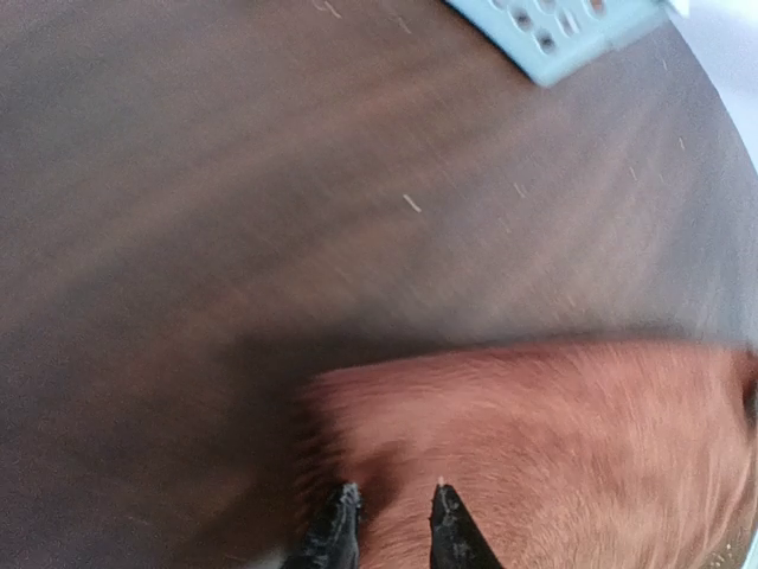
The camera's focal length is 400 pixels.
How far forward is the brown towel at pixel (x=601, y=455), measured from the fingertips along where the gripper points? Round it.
I'd say 0.04 meters.
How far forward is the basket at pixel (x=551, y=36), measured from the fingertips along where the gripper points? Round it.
I'd say 0.11 meters.
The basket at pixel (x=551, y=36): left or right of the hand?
My answer: right.
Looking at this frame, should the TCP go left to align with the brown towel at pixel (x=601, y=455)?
no
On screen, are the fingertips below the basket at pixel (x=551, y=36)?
Yes.
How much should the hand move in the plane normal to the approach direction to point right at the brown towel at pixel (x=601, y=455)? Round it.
The gripper should go 0.09 meters to the right and 0.03 meters down.
